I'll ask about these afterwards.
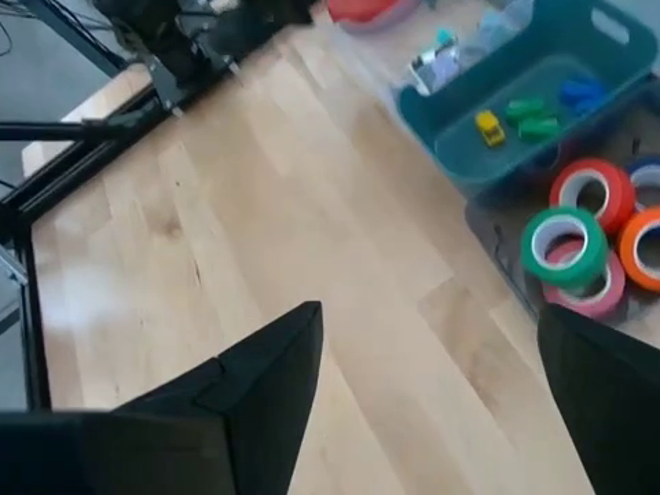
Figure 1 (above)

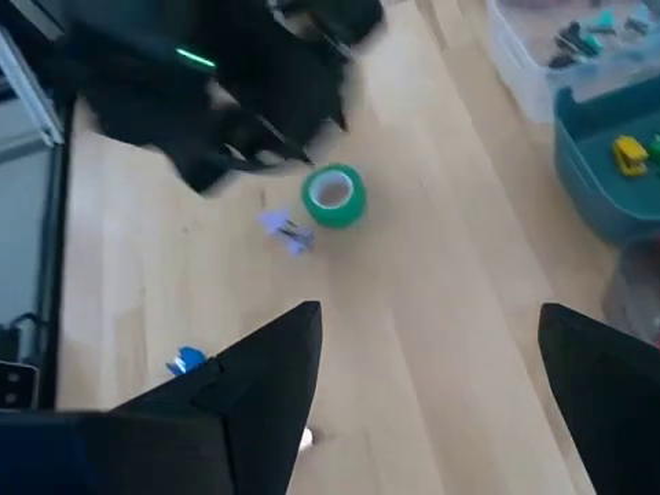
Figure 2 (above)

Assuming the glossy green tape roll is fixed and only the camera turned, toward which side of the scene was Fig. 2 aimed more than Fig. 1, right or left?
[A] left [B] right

B

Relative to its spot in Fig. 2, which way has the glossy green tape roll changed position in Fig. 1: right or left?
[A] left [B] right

B

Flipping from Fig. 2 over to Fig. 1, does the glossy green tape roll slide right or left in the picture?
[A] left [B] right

B

